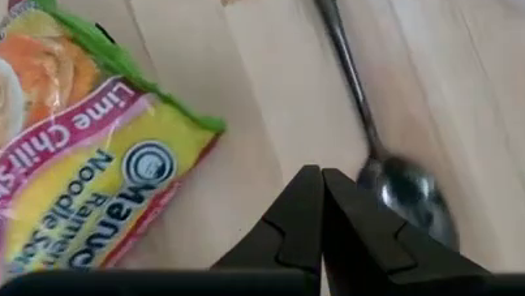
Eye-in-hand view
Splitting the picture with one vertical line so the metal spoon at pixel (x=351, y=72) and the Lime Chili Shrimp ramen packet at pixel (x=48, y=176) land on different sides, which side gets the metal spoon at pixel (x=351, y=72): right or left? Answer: right
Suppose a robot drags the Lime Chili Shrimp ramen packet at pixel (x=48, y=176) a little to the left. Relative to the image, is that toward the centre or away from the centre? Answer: away from the centre
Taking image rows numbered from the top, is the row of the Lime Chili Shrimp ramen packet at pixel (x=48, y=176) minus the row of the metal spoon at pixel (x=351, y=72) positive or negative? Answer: positive
